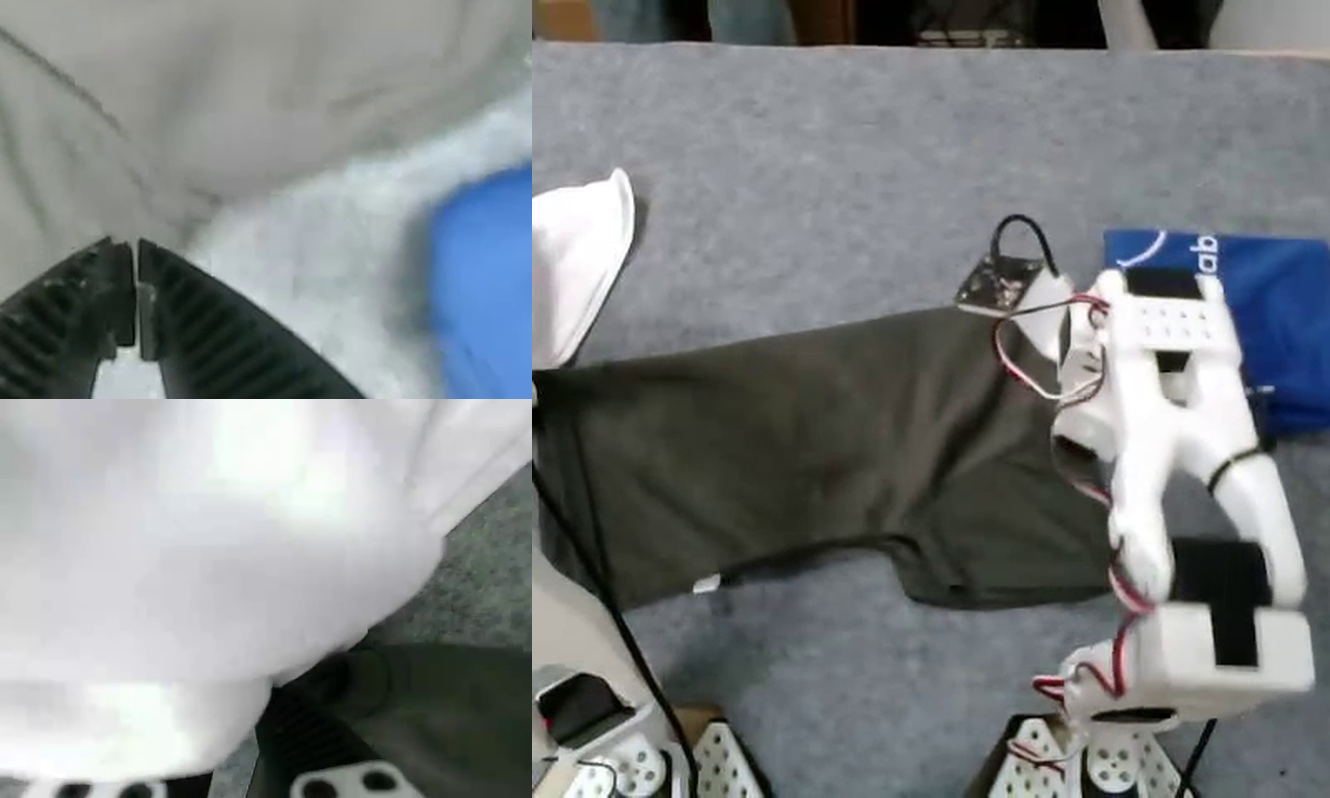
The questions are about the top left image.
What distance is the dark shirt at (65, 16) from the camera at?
5.0 inches
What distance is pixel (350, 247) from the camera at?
6.4 inches
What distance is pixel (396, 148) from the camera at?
5.9 inches
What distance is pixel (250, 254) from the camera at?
6.4 inches
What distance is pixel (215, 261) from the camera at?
6.4 inches
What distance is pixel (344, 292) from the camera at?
6.6 inches
